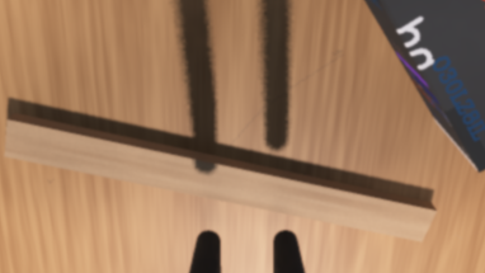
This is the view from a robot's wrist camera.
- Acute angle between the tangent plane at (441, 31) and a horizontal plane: 0°
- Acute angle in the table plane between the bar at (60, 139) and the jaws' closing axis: 14°
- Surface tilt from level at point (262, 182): 0°
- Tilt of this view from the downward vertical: 27°
